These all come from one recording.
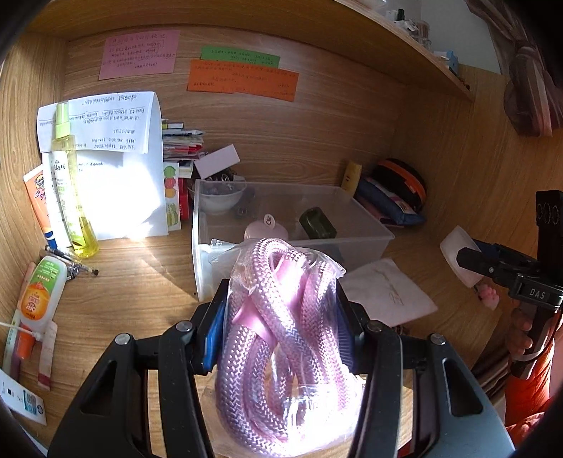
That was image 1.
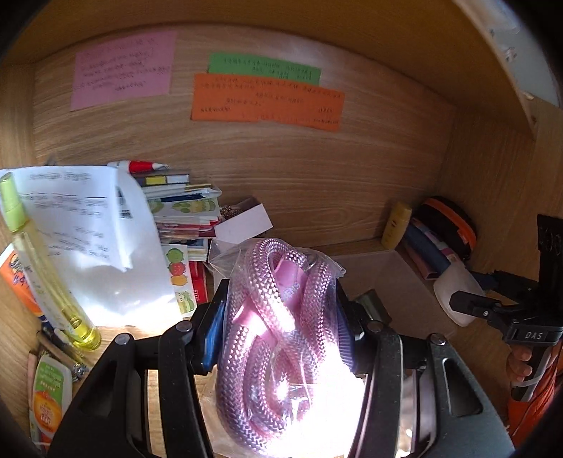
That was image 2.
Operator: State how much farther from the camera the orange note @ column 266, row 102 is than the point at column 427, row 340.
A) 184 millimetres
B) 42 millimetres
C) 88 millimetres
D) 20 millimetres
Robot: A) 184 millimetres
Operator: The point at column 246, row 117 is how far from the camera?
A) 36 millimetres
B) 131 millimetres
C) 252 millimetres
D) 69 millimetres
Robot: C) 252 millimetres
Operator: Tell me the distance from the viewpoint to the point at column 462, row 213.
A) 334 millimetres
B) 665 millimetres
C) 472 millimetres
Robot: A) 334 millimetres
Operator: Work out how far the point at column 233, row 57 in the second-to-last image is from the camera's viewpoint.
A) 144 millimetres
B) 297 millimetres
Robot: B) 297 millimetres
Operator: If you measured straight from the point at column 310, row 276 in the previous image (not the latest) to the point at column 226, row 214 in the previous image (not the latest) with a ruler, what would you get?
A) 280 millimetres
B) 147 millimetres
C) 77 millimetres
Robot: A) 280 millimetres
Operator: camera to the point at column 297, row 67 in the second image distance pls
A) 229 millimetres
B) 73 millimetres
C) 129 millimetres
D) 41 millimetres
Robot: A) 229 millimetres
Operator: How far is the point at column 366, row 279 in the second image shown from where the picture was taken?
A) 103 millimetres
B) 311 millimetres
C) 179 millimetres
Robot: B) 311 millimetres
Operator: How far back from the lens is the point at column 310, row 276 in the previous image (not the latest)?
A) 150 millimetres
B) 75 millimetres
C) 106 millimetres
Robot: C) 106 millimetres
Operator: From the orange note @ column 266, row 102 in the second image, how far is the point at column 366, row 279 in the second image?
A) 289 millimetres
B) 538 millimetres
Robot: A) 289 millimetres
